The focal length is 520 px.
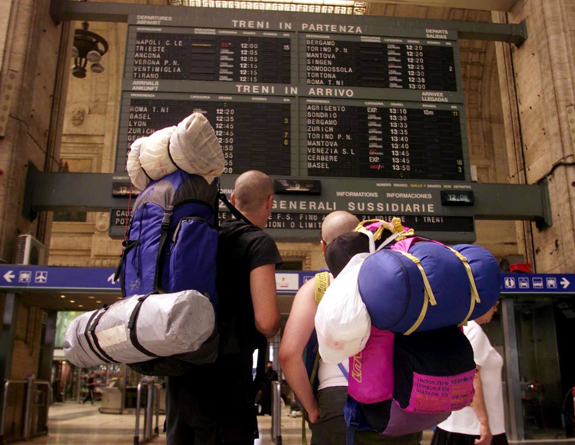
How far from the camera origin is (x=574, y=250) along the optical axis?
7.63m

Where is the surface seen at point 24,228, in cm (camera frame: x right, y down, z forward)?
(-385, 9, 761)

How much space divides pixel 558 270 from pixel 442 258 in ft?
24.4

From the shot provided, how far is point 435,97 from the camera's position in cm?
760

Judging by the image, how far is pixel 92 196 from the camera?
7.05m

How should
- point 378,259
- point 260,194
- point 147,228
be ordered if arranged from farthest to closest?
point 260,194 > point 147,228 > point 378,259

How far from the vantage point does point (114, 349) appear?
169cm

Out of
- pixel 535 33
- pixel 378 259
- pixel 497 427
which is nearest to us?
pixel 378 259

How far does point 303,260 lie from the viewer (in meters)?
17.3

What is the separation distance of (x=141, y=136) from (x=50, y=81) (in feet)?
8.65

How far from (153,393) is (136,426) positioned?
2034mm

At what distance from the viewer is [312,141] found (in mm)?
7227

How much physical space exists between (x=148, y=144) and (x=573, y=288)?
24.0 feet

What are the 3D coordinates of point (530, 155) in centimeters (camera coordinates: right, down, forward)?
(409, -112, 873)

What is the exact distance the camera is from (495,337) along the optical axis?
27.6ft

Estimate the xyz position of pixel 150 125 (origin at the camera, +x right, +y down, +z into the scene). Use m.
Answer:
(-1.86, -1.32, 7.04)

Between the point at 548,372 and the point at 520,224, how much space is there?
8.17 ft

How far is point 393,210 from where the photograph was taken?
702cm

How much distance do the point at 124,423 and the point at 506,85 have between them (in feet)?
34.8

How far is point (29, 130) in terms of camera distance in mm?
7723

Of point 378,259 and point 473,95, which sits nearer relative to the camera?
point 378,259

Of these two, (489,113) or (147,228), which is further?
(489,113)
